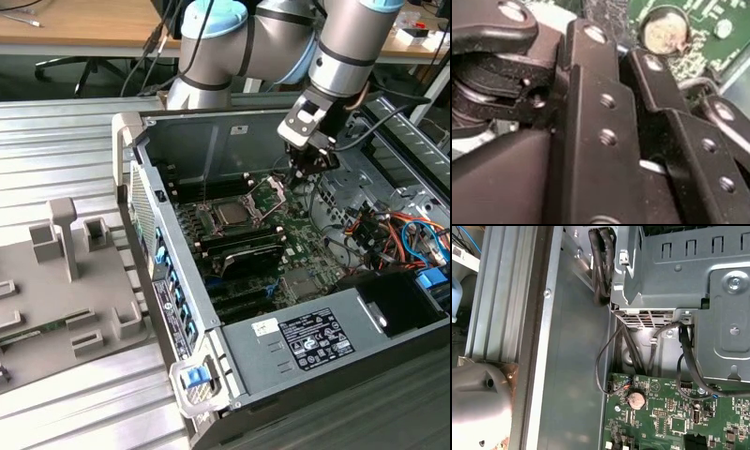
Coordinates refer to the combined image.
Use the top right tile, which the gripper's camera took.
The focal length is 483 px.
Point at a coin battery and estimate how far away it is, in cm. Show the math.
Location: (663, 30)
Opposite edges: (641, 23), (690, 37)
Size in pixels = √((690 − 641)² + (37 − 23)²) = 51 px
Physical size ≈ 2.3 cm
Distance from the camera = focal length × physical size / size in pixels = 483 × 2.3 / 51 = 21.8 cm
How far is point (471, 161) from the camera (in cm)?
8.2
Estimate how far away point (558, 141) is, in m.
0.090
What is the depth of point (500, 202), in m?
0.077
